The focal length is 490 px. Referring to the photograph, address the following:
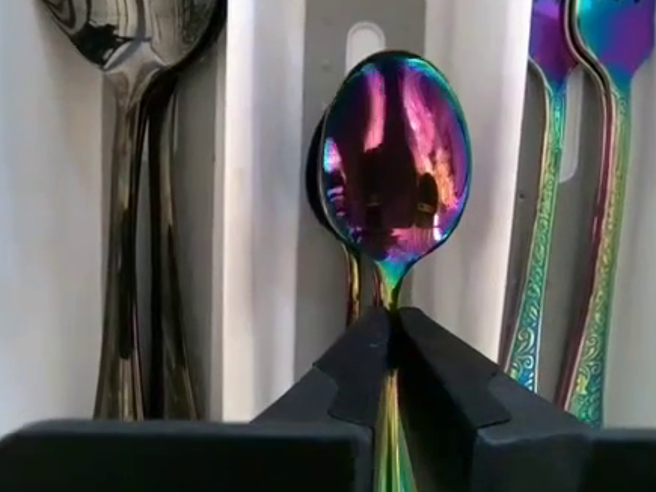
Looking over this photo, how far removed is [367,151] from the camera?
0.10 m

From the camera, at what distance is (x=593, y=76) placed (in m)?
0.14

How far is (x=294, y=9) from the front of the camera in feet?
0.43

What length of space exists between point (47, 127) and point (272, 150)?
0.05 meters

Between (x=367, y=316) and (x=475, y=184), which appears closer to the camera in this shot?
(x=367, y=316)

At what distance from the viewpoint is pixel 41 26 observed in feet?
0.38

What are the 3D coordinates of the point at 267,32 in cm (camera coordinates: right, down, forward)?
(-1.6, -5.5, 12.7)

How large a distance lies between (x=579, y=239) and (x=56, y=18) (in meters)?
0.15

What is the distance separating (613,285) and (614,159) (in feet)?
0.12

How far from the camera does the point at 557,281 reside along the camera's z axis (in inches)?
5.59

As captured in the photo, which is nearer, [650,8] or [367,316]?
[367,316]

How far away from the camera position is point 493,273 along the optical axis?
0.431 ft

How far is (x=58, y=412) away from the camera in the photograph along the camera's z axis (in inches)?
5.02

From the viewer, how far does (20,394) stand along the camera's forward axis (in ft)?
0.38

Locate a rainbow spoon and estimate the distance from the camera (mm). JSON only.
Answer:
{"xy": [392, 159], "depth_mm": 103}

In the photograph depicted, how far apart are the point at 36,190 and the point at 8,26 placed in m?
0.04

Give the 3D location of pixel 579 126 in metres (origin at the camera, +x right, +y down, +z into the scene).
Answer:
(0.073, -0.035, 0.139)
